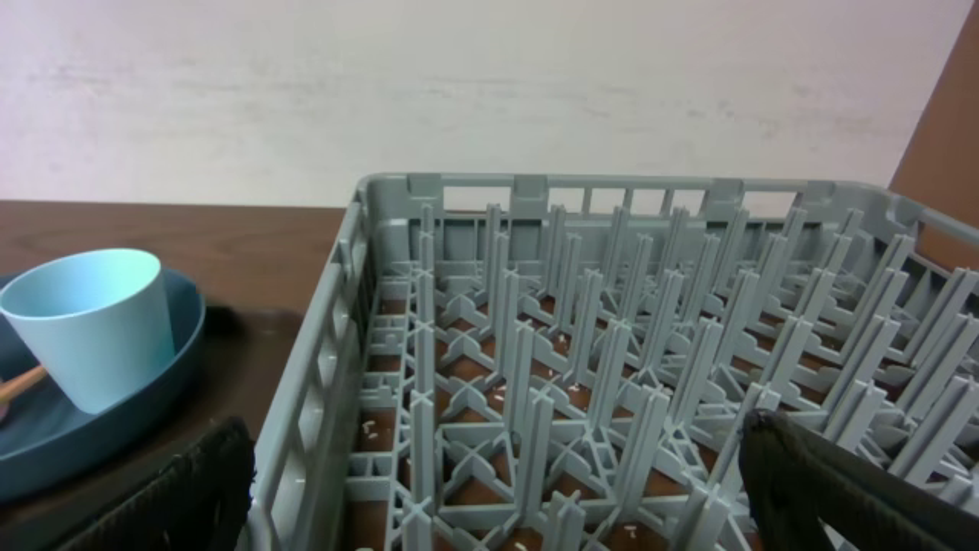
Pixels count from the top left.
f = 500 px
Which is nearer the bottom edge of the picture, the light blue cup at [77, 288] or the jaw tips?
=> the jaw tips
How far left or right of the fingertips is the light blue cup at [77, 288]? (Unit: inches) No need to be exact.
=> 10 inches to the left
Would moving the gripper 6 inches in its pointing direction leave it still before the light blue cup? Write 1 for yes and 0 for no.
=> 1
